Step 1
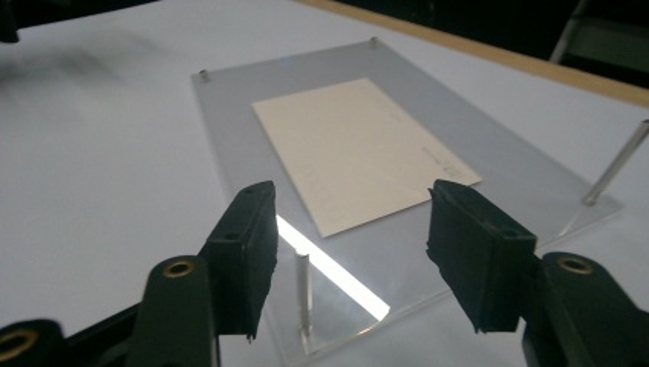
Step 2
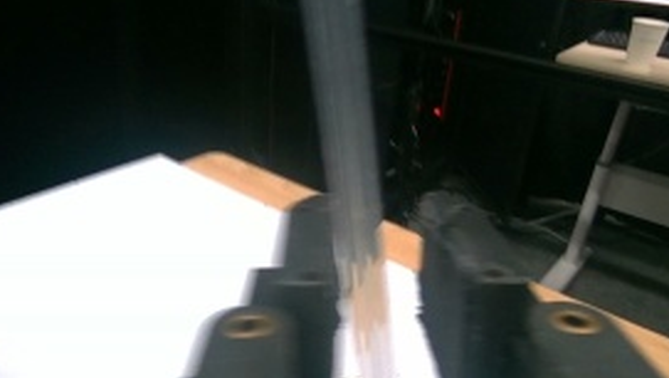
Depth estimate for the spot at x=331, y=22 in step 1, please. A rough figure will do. 0.51 m
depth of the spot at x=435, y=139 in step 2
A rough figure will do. 2.08 m
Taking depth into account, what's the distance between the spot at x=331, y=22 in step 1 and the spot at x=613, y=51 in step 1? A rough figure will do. 1.40 m
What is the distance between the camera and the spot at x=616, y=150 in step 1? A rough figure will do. 0.28 m
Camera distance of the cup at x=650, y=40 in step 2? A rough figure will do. 1.12 m
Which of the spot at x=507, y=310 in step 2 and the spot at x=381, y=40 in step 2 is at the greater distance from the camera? the spot at x=381, y=40 in step 2
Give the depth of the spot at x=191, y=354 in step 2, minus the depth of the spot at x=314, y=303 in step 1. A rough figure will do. 0.23 m
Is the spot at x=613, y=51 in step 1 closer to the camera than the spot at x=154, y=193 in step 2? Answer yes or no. no
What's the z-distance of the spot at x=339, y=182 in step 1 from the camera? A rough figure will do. 0.25 m
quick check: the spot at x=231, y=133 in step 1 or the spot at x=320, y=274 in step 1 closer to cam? the spot at x=320, y=274 in step 1
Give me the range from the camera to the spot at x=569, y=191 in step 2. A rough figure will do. 2.03 m
